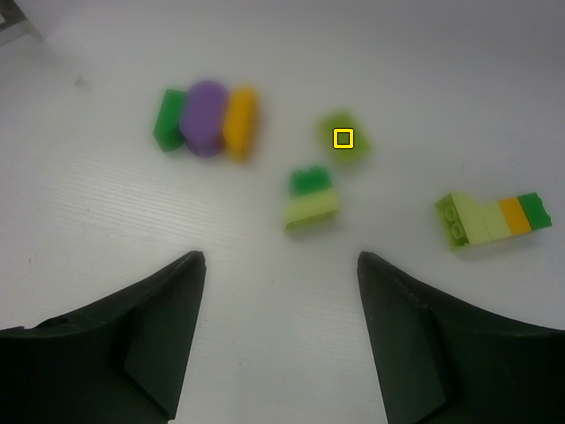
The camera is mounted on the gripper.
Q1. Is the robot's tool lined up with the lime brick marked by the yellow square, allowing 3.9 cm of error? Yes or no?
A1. No.

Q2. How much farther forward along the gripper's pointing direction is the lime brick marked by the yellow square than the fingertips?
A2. Approximately 17.6 cm.

